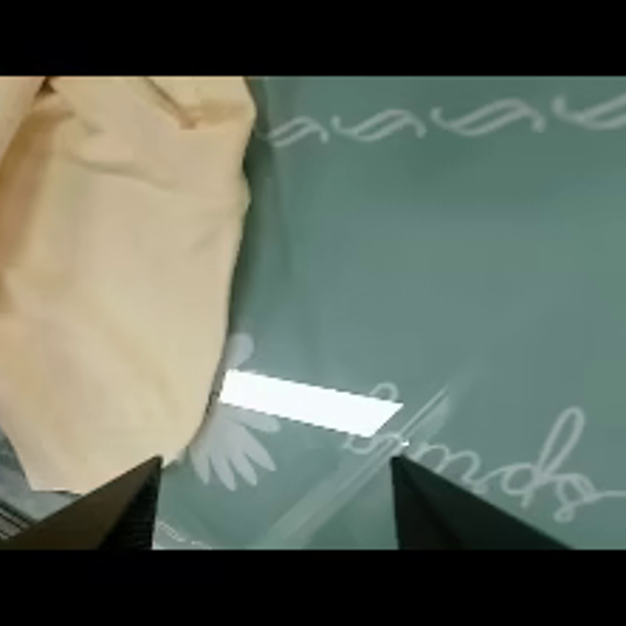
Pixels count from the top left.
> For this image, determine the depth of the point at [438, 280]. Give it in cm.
~22.0 cm
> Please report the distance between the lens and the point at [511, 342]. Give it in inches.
~8.4 in
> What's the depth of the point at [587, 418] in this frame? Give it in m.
~0.207 m
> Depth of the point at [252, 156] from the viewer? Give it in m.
~0.244 m
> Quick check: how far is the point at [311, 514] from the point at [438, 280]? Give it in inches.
~5.6 in
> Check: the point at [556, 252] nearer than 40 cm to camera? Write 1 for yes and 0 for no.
1
